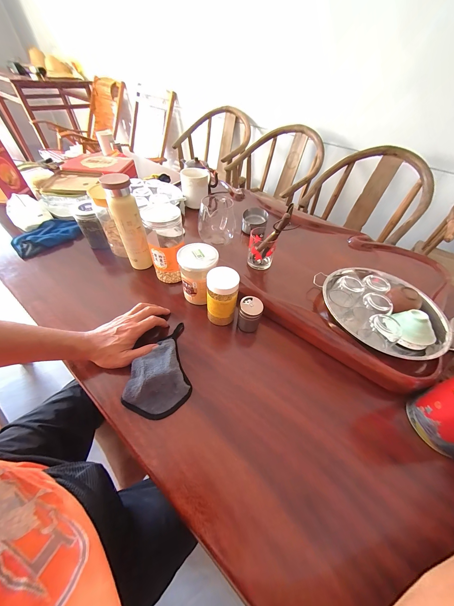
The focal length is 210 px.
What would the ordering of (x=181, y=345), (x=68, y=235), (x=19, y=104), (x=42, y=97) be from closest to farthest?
(x=181, y=345)
(x=68, y=235)
(x=19, y=104)
(x=42, y=97)

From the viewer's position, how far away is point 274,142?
117.4 centimetres

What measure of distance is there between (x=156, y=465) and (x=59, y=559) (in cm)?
11.3

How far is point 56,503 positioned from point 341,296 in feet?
1.98

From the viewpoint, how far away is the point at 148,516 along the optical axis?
0.38 m

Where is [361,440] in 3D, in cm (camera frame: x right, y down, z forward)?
(21.4, 22.1, 32.5)

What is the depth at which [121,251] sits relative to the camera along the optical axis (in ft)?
1.78

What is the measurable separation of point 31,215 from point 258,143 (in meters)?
1.15

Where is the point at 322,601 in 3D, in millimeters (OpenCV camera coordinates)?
(108, 335, 225)

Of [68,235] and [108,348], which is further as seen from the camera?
[68,235]

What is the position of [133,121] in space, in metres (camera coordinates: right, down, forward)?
(-0.758, -1.464, 1.728)

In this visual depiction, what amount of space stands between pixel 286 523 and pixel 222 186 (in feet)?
2.91

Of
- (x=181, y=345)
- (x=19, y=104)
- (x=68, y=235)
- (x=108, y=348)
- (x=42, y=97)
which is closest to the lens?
(x=108, y=348)

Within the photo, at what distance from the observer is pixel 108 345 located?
353 millimetres

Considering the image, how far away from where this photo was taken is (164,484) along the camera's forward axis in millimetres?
280

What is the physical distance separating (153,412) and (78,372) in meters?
0.15

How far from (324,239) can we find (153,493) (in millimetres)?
751

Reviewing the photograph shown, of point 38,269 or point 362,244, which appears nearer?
point 38,269

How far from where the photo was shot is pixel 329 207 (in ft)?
3.57

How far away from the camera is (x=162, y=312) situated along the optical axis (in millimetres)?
439

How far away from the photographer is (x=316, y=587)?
23.3 centimetres

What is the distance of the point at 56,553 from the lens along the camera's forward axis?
0.21 meters

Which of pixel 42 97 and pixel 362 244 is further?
pixel 42 97
